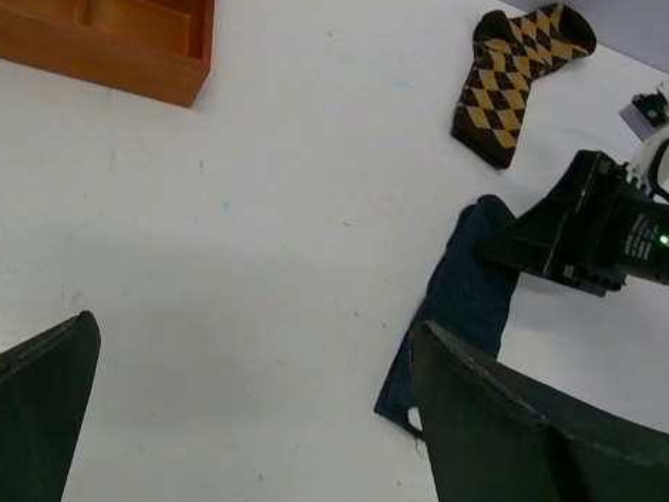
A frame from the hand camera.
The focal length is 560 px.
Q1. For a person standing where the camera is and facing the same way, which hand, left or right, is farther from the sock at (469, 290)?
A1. Left.

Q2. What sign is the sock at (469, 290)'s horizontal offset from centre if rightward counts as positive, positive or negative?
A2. Positive.

